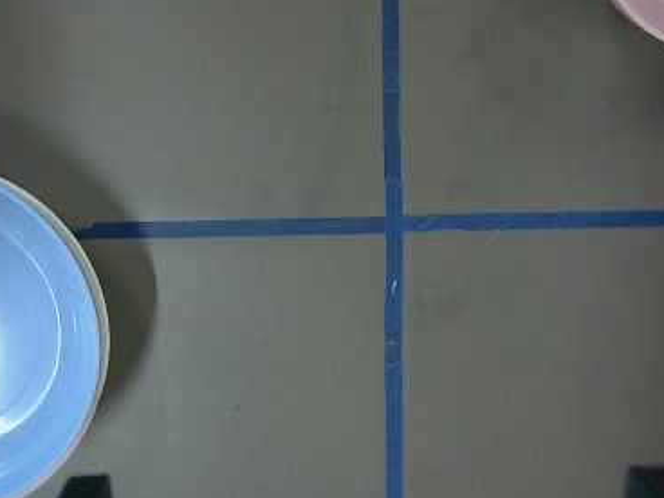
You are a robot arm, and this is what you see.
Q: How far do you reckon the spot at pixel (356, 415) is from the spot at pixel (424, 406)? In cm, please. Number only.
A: 4.1
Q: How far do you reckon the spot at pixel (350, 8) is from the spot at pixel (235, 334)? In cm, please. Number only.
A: 20.2
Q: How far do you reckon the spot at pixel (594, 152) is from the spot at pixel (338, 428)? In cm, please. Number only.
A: 22.1
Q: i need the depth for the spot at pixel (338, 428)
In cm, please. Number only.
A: 51.0
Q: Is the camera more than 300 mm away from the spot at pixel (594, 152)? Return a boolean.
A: true
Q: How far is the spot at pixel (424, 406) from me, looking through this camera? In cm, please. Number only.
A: 50.7
